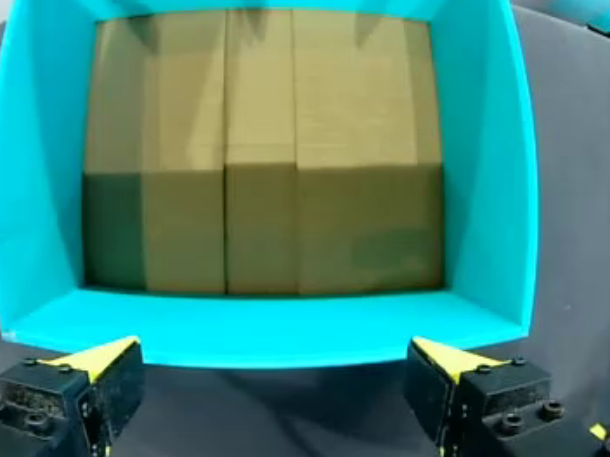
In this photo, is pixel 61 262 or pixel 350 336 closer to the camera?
pixel 350 336

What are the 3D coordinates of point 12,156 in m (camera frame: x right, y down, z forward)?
(-0.211, -0.049, 0.200)

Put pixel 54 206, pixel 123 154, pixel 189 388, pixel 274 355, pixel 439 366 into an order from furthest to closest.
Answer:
pixel 189 388 → pixel 123 154 → pixel 54 206 → pixel 274 355 → pixel 439 366

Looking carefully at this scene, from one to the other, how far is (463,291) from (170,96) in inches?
12.84

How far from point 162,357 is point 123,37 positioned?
309 millimetres

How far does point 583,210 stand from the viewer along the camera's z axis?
14.56 inches

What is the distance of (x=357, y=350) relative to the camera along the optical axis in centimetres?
21.3

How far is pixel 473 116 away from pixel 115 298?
34.7 cm

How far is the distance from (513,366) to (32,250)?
0.305 m

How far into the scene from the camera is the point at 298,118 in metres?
0.326

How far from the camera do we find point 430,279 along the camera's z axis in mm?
347

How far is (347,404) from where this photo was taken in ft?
1.169

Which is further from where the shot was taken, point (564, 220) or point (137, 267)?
point (564, 220)

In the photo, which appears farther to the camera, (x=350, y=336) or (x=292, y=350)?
(x=350, y=336)

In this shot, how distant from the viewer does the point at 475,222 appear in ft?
0.938

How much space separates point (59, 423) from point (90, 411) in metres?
0.013

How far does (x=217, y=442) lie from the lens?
0.348 m

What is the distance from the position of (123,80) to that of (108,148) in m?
0.070

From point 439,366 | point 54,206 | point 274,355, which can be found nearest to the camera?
point 439,366

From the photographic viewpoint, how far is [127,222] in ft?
1.047

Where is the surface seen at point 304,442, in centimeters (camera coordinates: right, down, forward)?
(0.3, 23.6, 35.6)

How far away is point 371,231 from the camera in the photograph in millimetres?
339

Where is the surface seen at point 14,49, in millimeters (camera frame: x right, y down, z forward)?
(-211, -129, 181)
